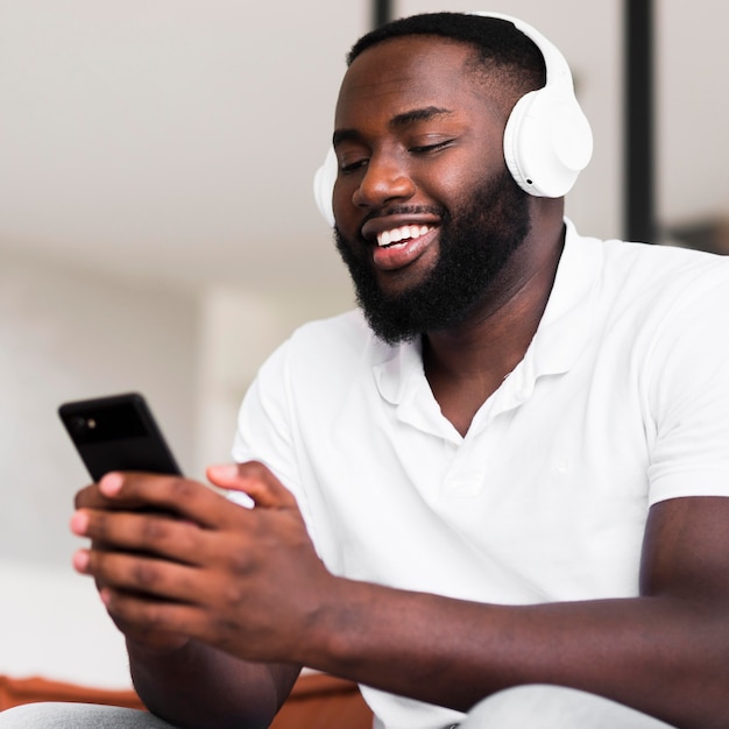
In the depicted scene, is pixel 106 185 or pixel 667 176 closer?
pixel 667 176

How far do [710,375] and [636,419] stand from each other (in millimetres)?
98

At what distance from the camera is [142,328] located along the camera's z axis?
766cm

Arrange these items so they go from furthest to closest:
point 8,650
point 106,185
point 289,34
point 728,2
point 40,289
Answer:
point 40,289, point 106,185, point 289,34, point 728,2, point 8,650

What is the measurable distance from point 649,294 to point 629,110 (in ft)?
8.73

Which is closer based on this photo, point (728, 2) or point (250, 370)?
point (728, 2)

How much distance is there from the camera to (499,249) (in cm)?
133

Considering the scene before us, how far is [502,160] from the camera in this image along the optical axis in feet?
4.35

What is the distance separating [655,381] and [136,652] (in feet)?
1.86

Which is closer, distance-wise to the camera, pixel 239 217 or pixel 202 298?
pixel 239 217

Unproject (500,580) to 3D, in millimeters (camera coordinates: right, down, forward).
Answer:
(145, 230, 1176)

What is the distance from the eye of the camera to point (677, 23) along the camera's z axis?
12.1ft

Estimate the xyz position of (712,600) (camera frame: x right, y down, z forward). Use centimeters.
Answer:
(28, 19, 89)

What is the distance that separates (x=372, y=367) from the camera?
1414 mm

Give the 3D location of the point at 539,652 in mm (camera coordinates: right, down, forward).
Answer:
(133, 218, 834)

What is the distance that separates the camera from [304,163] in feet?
17.8

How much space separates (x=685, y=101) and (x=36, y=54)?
8.79ft

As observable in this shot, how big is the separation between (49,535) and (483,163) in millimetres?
5971

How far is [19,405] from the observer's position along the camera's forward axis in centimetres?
670

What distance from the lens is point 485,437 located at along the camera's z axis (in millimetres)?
1223

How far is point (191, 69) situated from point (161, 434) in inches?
168

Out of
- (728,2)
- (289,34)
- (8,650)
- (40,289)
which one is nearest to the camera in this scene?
(8,650)

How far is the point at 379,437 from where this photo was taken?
1317 millimetres
